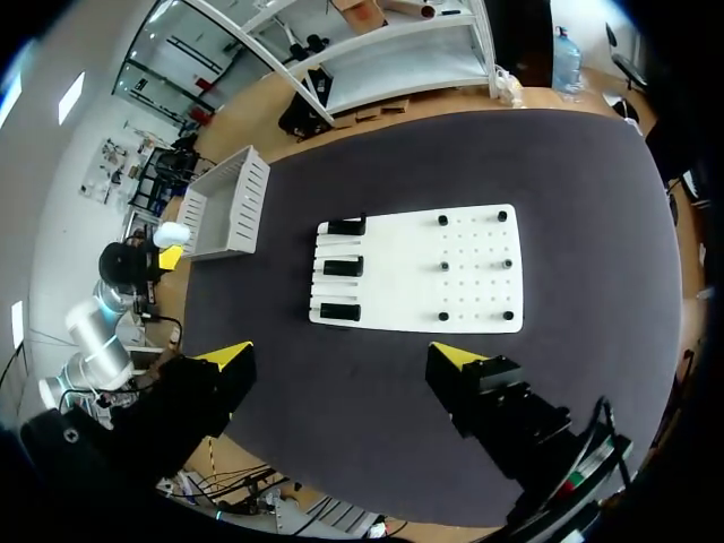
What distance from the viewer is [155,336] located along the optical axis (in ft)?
7.325

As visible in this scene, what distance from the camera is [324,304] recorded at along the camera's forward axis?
1.068 ft

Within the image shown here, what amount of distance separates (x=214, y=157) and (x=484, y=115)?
10.285ft

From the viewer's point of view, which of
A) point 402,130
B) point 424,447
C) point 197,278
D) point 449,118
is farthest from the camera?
point 197,278

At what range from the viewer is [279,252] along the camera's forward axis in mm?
431

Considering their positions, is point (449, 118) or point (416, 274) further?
point (449, 118)

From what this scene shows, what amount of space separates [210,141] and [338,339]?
145.18 inches

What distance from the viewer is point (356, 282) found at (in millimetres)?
334

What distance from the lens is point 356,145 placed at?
1.315 ft

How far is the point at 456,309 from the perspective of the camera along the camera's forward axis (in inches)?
10.36

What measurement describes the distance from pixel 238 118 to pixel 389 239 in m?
3.257

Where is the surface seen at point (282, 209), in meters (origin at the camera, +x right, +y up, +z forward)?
(-0.131, 0.107, 0.456)

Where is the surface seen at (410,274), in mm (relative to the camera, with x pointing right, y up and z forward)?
(79, -13, 301)

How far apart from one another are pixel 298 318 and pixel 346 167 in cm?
27.1

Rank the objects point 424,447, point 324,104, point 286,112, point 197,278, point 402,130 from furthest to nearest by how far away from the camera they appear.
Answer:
point 286,112, point 324,104, point 197,278, point 402,130, point 424,447

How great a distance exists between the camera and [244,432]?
0.389 meters

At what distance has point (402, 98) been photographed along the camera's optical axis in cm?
123.8

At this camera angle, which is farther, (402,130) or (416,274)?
(402,130)

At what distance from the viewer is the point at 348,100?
1310mm

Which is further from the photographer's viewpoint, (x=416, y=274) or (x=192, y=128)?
(x=192, y=128)

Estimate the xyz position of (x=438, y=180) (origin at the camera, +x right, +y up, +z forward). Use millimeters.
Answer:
(130, 120, 313)

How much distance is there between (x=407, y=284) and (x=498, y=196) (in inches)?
6.86

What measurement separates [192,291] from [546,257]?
0.782 m
